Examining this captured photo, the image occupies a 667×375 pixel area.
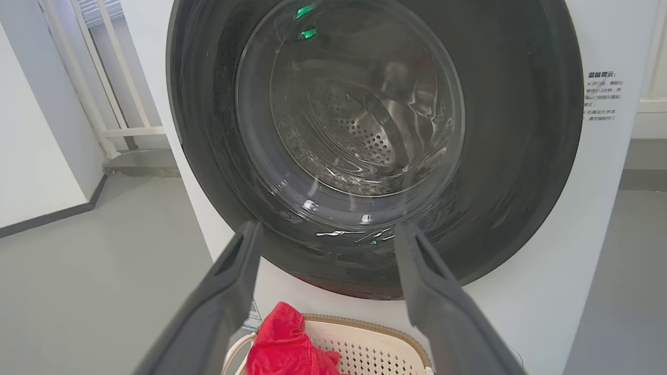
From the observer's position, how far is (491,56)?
0.288m

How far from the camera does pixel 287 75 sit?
16.55 inches

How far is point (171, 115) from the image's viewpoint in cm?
45.4

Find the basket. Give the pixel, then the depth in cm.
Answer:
[386,354], 51.9 cm

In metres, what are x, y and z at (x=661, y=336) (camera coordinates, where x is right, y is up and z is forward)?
(0.568, -0.258, 0.587)

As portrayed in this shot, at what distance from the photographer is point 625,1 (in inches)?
10.70

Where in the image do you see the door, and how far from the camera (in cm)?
(536, 136), 29.7 cm

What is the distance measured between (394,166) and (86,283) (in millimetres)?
993

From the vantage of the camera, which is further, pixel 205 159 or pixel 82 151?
pixel 82 151

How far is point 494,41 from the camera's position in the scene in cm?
27.9

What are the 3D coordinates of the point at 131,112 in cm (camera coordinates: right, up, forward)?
(-97.9, 36.3, 154.6)

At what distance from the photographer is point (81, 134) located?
4.982 feet

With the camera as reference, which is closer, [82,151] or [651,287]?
[651,287]

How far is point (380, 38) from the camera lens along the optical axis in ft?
1.162

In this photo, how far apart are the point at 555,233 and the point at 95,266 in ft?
3.902

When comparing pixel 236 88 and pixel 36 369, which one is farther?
pixel 36 369

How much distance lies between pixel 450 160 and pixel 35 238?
1.615 m

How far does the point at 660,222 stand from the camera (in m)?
0.859

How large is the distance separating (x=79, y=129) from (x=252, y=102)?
5.064 ft
